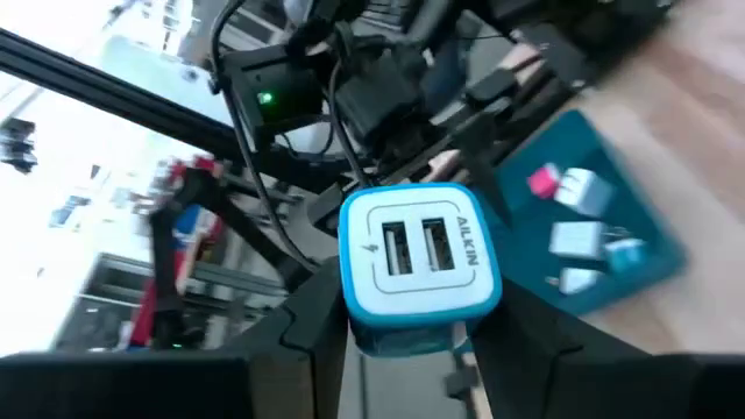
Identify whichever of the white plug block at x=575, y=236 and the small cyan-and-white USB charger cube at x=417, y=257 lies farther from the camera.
The white plug block lies farther out.
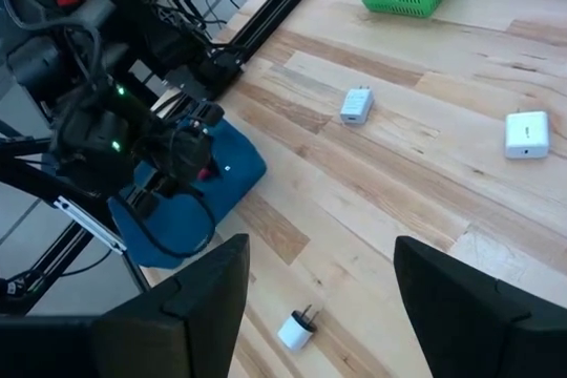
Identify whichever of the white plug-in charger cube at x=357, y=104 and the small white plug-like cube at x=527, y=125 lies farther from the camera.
The white plug-in charger cube lies farther out.
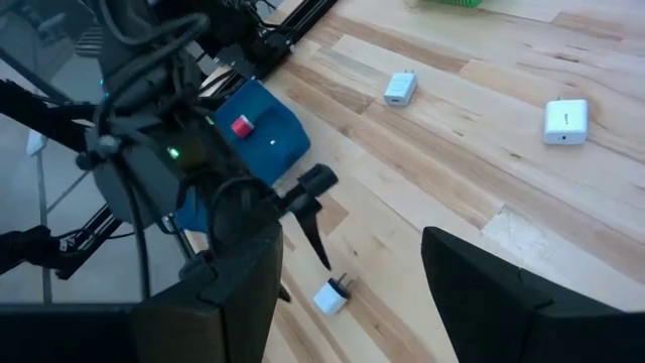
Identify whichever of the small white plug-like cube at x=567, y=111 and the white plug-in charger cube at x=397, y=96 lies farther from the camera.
The white plug-in charger cube lies farther out.
